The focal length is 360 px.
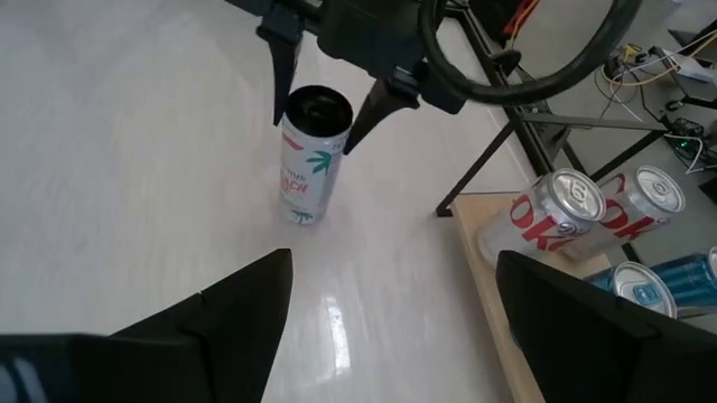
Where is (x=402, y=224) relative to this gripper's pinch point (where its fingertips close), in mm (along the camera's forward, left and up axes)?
(355, -41, -8)

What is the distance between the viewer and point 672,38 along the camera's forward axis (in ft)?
11.061

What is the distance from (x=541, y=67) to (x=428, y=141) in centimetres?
253.5

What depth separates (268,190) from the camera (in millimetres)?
433

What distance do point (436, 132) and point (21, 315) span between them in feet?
1.737

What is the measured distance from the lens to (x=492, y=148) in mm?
376

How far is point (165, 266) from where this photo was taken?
358mm

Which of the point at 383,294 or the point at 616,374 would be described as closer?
the point at 616,374

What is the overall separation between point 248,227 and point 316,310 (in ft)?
0.387

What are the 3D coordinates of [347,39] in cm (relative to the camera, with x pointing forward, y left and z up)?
(21.5, 0.8, 9.7)

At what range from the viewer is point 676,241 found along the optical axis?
6.531 feet

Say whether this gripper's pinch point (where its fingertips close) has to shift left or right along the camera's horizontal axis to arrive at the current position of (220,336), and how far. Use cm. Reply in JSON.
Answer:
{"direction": "left", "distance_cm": 3.5}

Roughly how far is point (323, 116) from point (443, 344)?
0.273 metres

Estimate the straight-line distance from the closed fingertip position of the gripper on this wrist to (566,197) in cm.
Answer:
26.7

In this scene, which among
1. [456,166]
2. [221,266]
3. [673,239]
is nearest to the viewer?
[221,266]

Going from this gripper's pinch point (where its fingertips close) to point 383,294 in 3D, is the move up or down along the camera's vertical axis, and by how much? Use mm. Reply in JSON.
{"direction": "down", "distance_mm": 83}

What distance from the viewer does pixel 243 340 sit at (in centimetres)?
7.3

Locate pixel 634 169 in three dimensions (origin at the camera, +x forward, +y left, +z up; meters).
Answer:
(0.362, -0.274, 0.034)

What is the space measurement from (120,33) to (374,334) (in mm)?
519

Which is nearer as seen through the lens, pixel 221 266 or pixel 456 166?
pixel 221 266

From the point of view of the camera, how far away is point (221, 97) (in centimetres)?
48.7

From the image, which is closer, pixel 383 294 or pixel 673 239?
pixel 383 294

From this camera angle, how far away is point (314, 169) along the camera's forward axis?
321 millimetres

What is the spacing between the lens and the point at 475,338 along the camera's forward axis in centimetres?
40.8

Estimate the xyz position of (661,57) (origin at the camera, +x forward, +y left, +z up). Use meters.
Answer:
(3.105, -2.582, 1.257)

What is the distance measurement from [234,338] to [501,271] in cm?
7.4

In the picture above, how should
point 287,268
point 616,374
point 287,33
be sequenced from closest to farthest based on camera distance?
point 616,374 → point 287,268 → point 287,33
